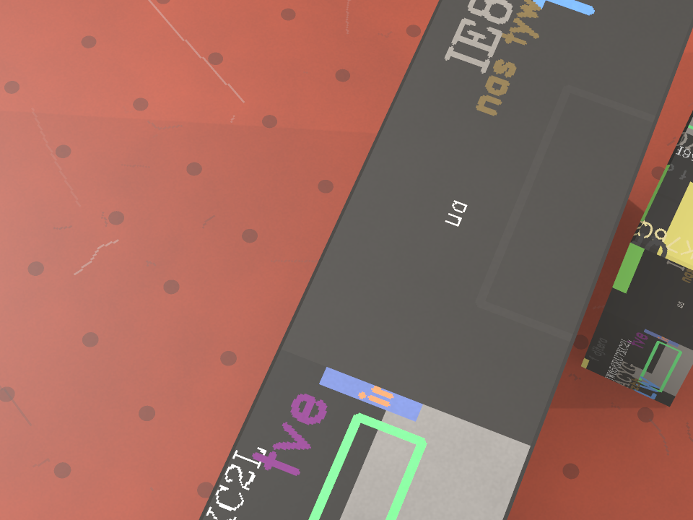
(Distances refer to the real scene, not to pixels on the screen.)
Query: Could you work out the distance between the spot at 154,389 and the spot at 690,270? Answer in a sentence.
Result: The Euclidean distance from the spot at 154,389 to the spot at 690,270 measures 164 mm.
Query: Compare the depth of the spot at 690,270 and the spot at 227,179. Which is farther? Answer in a sentence.
Result: Comparing the spot at 690,270 with the spot at 227,179, the object at greater depth is the spot at 227,179.
Query: Say whether the spot at 614,217 is located less than 800 mm from the camera that shot this. Yes or no?
Result: Yes
Query: camera to the spot at 613,266 distance pls
Answer in a sentence.
Result: The spot at 613,266 appears at a camera distance of 553 mm.
Query: Are the camera and the spot at 659,310 separated by more than 1000 mm? Yes or no?
Result: No
